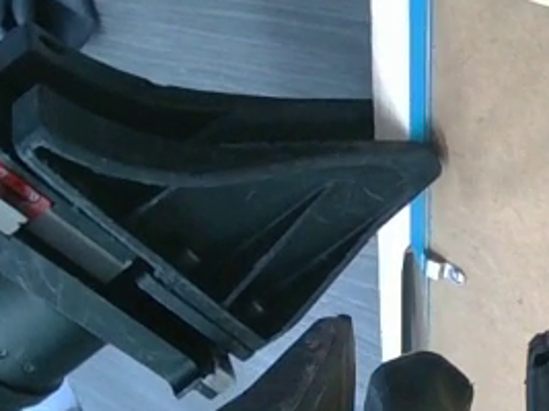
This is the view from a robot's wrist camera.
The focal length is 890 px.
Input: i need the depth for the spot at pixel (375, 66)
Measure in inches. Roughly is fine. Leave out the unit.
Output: 11
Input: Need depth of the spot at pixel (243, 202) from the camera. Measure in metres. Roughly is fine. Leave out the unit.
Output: 0.26
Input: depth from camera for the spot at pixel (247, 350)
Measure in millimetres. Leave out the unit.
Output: 271
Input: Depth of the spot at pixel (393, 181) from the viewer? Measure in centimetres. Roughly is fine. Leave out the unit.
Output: 27
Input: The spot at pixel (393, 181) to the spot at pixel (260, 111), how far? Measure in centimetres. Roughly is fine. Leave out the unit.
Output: 5
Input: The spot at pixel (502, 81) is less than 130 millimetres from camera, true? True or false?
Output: False.
